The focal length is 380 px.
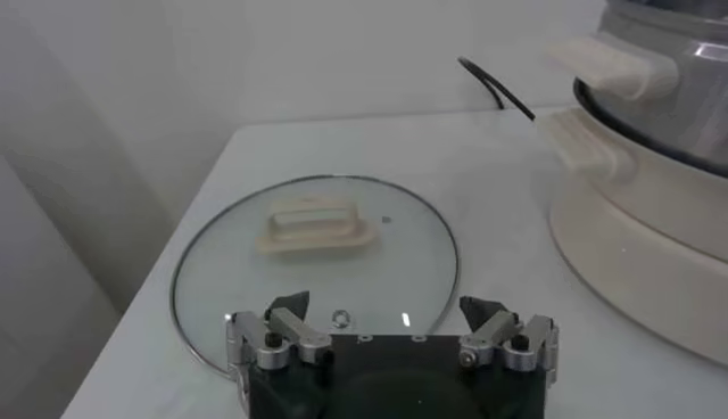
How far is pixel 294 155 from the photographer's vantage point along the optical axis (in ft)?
1.81

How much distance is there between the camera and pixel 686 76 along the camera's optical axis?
215 mm

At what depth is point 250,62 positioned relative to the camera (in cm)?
58.0

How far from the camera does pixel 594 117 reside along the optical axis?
28.1 centimetres

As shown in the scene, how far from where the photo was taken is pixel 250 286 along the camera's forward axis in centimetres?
35.4

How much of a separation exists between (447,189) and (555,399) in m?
0.26

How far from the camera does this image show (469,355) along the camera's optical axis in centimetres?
15.0

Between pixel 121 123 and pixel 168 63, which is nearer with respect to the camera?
pixel 168 63

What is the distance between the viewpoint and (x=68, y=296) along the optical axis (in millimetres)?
614

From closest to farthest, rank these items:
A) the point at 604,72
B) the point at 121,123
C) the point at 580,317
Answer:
the point at 604,72, the point at 580,317, the point at 121,123

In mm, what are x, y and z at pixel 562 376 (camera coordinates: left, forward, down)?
(-146, 276, 122)

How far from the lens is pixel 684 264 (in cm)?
25.0

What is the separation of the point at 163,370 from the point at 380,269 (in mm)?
203

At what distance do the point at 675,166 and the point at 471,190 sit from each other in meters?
0.24

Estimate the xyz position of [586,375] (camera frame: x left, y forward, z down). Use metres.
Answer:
(-0.164, 0.276, 0.122)

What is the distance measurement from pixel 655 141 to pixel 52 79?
2.552ft

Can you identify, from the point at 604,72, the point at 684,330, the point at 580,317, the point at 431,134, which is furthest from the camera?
the point at 431,134

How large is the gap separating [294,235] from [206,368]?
13.4 centimetres

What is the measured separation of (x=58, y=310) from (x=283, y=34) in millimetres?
561

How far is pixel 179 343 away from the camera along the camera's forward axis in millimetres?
319

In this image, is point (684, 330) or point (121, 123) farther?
point (121, 123)

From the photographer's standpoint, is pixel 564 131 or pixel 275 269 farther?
pixel 275 269

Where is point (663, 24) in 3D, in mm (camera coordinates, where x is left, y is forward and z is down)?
(-178, 222, -112)
